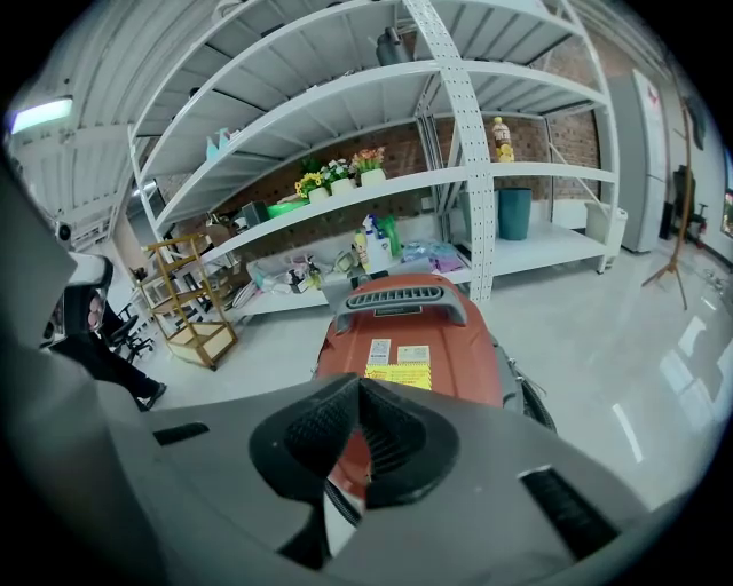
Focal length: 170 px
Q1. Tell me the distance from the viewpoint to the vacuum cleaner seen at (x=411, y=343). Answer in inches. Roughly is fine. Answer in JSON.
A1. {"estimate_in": 7}

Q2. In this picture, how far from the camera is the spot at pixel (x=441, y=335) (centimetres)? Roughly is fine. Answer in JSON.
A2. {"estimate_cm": 17}

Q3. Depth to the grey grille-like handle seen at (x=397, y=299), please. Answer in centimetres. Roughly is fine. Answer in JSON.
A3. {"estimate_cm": 17}

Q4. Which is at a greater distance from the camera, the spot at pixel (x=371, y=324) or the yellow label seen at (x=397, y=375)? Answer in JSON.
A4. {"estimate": "spot at pixel (x=371, y=324)"}

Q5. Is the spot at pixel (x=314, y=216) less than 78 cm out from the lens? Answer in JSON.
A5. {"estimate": false}

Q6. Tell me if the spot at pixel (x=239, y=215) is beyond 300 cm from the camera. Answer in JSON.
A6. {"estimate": false}

